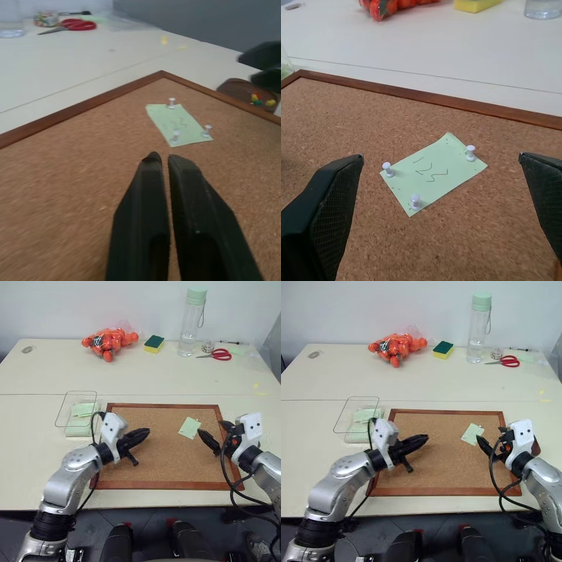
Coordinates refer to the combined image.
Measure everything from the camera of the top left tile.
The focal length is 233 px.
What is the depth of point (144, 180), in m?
0.074
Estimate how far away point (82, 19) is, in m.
0.697
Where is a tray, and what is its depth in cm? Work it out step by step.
Position in the image: (247, 96)
Edges: (223, 82), (278, 106)
Size in pixels = √((278 - 223)² + (106 - 82)²) = 60 px
Actual size ≈ 9.0 cm
Distance = focal length × actual size / size in pixels = 233 × 9.0 / 60 = 35.0 cm
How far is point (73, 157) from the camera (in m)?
0.200
